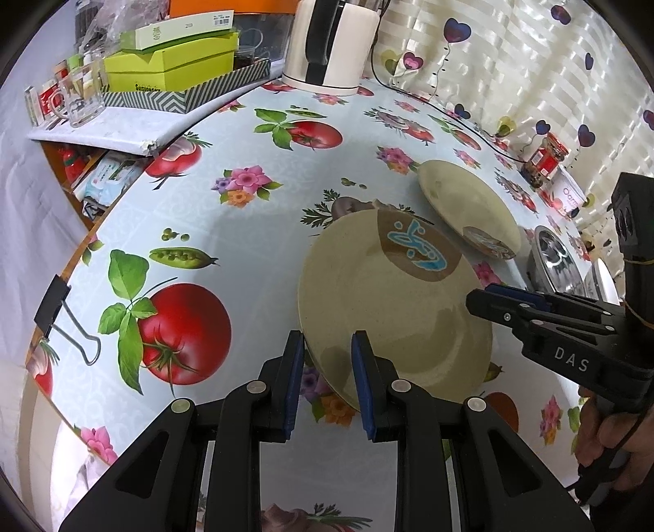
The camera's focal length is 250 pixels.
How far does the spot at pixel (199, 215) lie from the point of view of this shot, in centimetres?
It's roughly 17.9 cm from the lens.

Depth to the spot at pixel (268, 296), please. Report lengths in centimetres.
It's about 16.0 cm away.

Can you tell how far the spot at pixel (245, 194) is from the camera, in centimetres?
It's roughly 19.7 cm from the lens.

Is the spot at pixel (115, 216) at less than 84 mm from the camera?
No.

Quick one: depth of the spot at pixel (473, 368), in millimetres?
Maybe 142 mm.

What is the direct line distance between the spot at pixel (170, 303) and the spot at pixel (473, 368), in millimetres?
Straight line: 208 mm.

